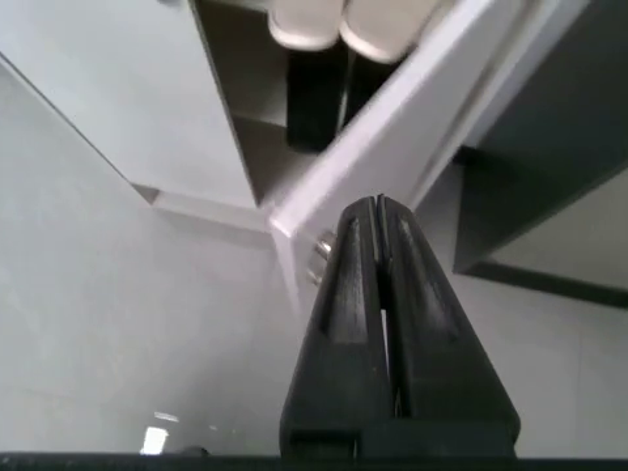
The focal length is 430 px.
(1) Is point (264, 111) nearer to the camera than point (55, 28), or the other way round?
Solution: point (55, 28)
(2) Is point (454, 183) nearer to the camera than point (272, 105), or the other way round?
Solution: point (272, 105)
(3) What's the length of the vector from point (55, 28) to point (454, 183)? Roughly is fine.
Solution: 90 cm
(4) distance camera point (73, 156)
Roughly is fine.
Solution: 101 cm
